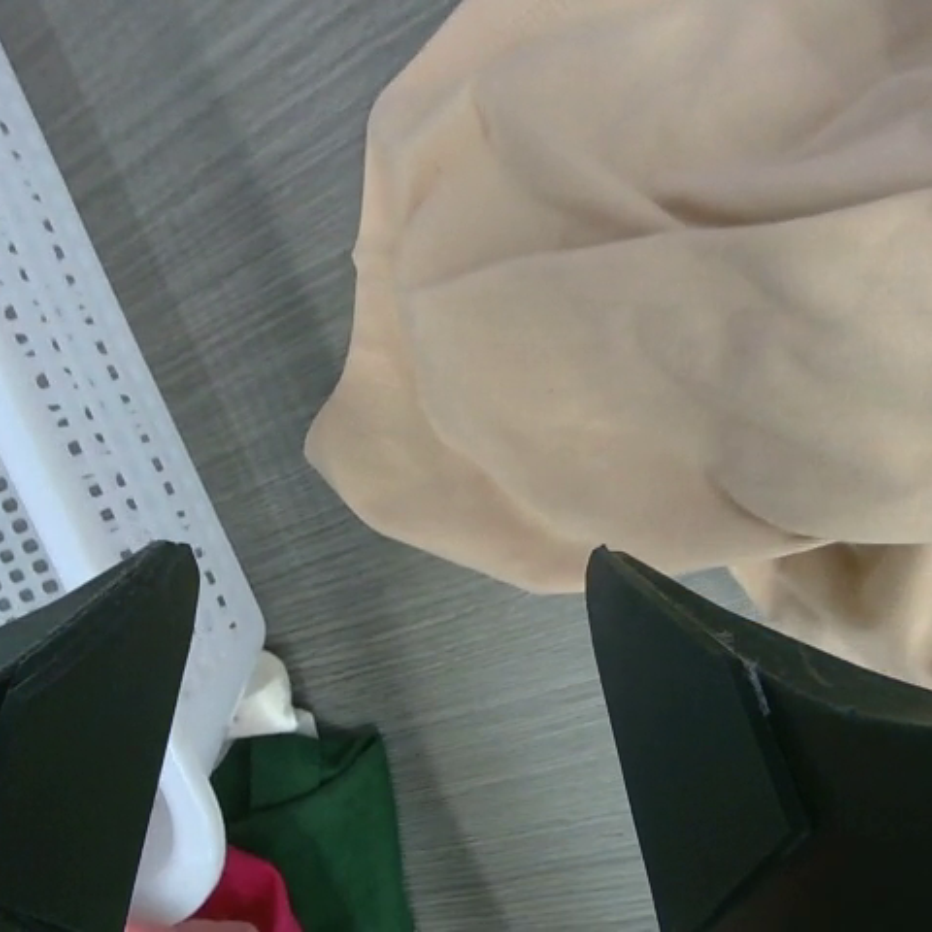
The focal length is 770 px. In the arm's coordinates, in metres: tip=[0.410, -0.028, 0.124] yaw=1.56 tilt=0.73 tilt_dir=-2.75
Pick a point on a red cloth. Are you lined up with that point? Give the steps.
Red cloth: at (253, 894)
Spot straight below the gripper: (504, 456)
Gap right in the picture ≈ -0.072 m
Gap up in the picture ≈ -0.149 m
Picture right, in the arm's axes = (cos(yaw), sin(yaw)) = (cos(1.56), sin(1.56)) = (0.011, 1.000)
Picture up, in the arm's axes = (-sin(yaw), cos(yaw)) = (-1.000, 0.011)
Move = gap right × picture right + gap up × picture up = -0.072 × (0.011, 1.000) + (-0.149) × (-1.000, 0.011) = (0.148, -0.074) m
Target = tip + move = (0.410, -0.028) + (0.148, -0.074) = (0.558, -0.102) m
Distance to move = √(0.148² + (-0.074)²) = 0.165 m
Lined up (within 0.02 m)? 0.165 ≥ 0.02, so no
